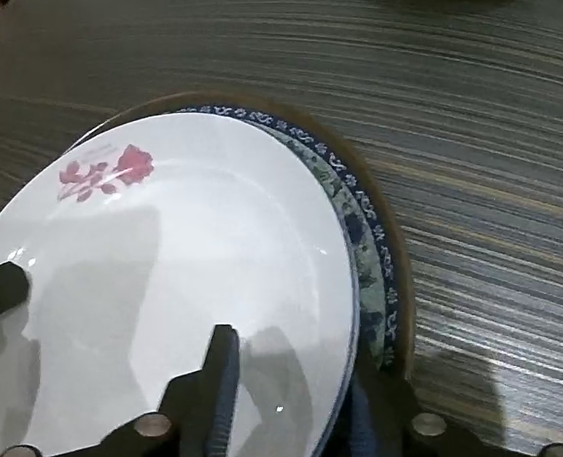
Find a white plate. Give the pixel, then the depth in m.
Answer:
[169,255], 0.167 m

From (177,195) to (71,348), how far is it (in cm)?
8.0

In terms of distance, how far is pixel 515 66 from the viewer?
17.3 centimetres

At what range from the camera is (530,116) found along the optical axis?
16.2cm

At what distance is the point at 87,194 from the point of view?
0.181 m

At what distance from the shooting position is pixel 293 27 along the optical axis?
225mm

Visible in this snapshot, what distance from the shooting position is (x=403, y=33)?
200 millimetres

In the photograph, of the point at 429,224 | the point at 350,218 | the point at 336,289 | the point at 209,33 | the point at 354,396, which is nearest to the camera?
the point at 354,396

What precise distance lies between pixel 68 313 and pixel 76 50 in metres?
0.220

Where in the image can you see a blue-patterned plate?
[362,233]

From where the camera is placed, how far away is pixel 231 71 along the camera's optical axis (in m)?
0.226

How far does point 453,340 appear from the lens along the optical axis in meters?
0.142

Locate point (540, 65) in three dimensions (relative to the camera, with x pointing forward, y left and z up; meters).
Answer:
(0.169, -0.118, 0.074)

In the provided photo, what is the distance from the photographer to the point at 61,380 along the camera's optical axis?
16.5cm

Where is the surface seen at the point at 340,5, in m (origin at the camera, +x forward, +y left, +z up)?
(0.221, -0.032, 0.121)

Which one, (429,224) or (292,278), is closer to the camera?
(292,278)

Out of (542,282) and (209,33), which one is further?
(209,33)

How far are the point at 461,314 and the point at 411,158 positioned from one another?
2.57 inches

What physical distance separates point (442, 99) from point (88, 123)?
20.1 cm
